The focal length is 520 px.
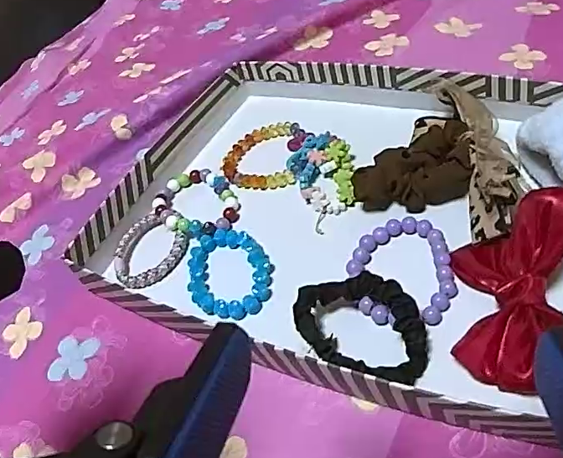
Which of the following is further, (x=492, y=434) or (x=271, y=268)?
(x=271, y=268)

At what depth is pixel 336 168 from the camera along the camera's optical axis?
0.348 m

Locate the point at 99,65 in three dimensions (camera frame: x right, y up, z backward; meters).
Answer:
(-0.254, 0.212, -0.640)

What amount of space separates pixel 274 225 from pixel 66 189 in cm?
22.7

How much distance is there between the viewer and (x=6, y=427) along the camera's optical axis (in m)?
0.287

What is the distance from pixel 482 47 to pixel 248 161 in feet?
0.763

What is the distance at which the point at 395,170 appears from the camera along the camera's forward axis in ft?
0.983

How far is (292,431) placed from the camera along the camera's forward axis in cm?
23.7

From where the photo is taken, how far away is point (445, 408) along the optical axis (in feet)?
0.639

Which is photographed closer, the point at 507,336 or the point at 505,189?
the point at 507,336

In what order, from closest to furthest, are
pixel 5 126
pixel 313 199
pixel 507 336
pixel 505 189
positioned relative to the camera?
1. pixel 507 336
2. pixel 505 189
3. pixel 313 199
4. pixel 5 126

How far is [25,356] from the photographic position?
32.3 cm

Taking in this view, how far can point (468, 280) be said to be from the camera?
0.255m

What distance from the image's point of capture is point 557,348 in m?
0.097

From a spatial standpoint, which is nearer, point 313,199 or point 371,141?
point 313,199

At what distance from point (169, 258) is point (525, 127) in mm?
241

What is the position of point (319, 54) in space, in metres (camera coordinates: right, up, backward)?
(0.033, 0.168, -0.477)

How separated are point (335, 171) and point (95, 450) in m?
0.286

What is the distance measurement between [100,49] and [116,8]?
0.113 metres

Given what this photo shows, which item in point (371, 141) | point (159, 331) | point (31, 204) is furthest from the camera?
point (31, 204)

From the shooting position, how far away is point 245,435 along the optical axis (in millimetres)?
243

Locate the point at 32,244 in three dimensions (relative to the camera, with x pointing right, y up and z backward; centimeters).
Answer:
(-21.7, -1.6, -40.6)

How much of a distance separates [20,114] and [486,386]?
63.2 centimetres
